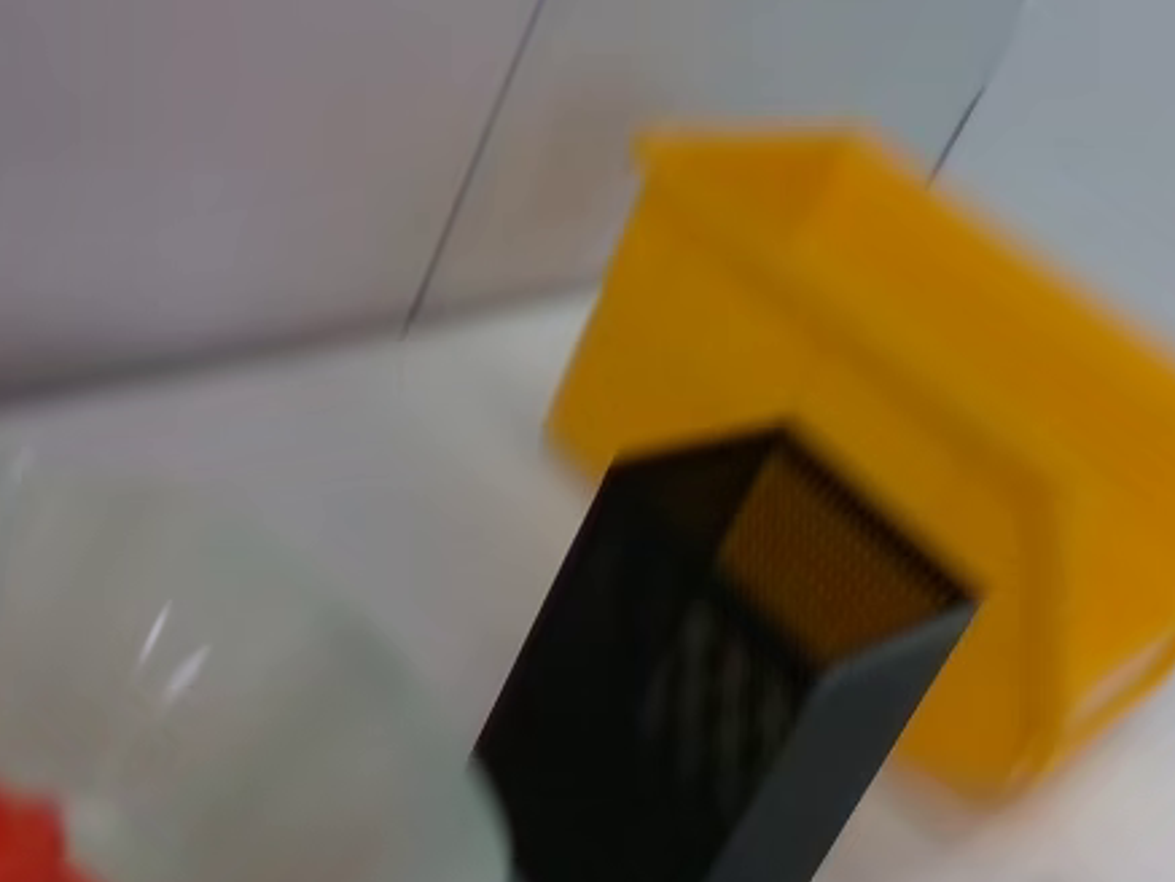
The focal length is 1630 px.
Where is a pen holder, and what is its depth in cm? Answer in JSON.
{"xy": [713, 716], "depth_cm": 35.8}
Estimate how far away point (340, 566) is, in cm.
48.0
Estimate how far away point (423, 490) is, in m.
0.530
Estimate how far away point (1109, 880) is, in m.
0.506
